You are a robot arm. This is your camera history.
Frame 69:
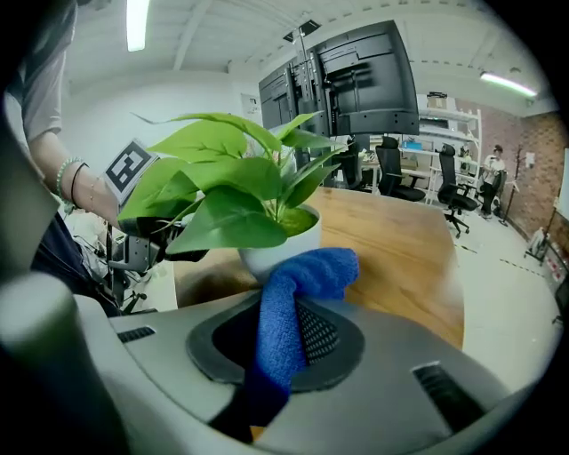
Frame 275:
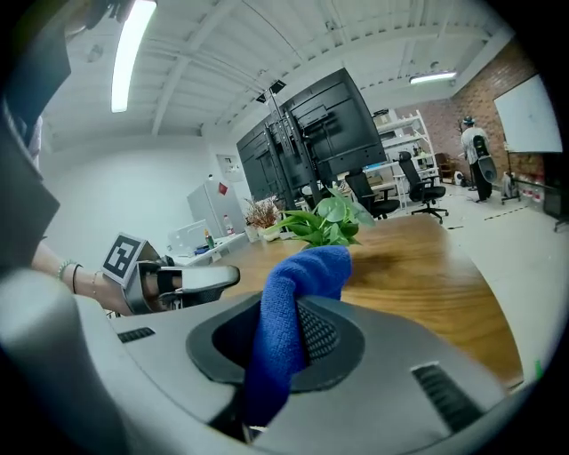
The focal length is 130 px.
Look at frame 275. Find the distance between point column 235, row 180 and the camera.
2473 millimetres
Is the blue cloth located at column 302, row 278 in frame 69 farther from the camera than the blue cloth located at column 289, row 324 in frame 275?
Yes
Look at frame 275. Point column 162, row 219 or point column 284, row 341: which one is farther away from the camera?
Point column 162, row 219
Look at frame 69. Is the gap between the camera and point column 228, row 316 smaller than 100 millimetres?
Yes
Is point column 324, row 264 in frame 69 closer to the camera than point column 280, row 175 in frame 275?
Yes
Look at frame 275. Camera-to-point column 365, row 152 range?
643 millimetres
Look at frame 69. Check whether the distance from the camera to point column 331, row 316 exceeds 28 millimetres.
Yes
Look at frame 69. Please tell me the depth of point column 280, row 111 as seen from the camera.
869 millimetres
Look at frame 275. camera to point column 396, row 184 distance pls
2243 millimetres
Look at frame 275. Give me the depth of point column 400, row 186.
2209 millimetres
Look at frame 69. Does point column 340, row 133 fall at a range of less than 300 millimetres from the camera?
No
